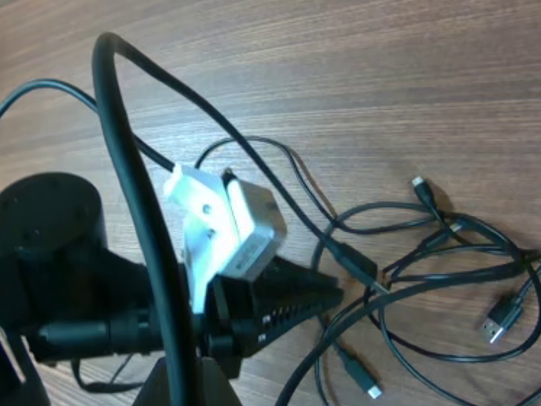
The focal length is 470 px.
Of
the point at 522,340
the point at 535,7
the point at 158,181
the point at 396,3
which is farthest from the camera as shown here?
the point at 158,181

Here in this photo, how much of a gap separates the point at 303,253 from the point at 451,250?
111 millimetres

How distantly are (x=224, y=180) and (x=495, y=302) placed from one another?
0.202m

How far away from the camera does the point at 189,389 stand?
69 millimetres

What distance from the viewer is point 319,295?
318 millimetres

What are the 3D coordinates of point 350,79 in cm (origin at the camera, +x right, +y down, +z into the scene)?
(6.5, -10.4, 41.1)

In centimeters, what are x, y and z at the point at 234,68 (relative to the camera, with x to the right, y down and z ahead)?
(-3.7, -13.3, 46.9)

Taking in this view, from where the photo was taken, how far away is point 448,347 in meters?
0.345

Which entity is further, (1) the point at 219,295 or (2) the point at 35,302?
(1) the point at 219,295

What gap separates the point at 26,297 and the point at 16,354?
37mm

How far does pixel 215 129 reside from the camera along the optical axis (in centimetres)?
46.8

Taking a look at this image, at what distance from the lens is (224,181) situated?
0.881 feet

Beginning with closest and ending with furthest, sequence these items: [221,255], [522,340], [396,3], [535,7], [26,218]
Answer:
[26,218]
[221,255]
[522,340]
[535,7]
[396,3]

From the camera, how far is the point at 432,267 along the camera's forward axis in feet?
1.175

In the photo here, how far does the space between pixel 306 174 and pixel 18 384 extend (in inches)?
10.78

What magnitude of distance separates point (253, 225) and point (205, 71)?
11.50 inches

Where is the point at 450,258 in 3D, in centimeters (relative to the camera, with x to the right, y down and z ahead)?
(12.4, 3.9, 35.4)

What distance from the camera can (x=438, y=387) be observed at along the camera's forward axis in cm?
34.3

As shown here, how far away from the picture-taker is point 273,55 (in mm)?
450

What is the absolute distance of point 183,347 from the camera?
71 millimetres

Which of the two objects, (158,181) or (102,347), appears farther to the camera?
(158,181)

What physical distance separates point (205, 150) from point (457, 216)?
0.233 meters

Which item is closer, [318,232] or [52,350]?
[52,350]
